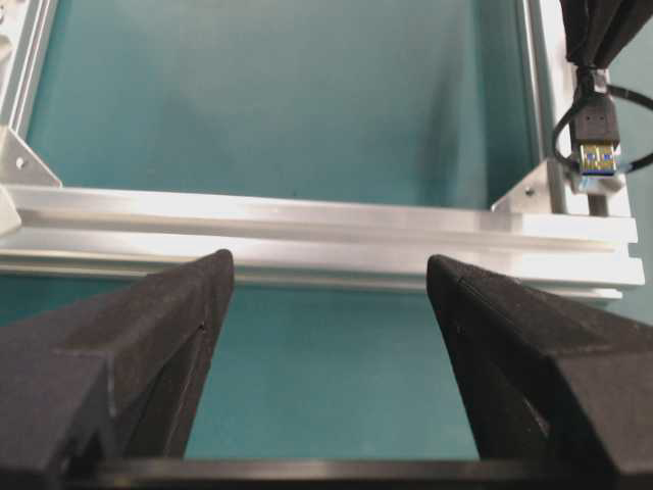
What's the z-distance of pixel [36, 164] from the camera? 273 mm.
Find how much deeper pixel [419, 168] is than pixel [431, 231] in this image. 43 mm.
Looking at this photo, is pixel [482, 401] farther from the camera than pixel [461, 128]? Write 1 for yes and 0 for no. 0
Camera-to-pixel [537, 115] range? 315 mm.
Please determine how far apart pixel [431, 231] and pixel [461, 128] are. 78 mm.
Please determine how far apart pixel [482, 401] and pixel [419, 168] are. 194 mm.
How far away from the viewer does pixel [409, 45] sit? 338 mm.
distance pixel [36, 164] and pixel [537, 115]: 231 mm.
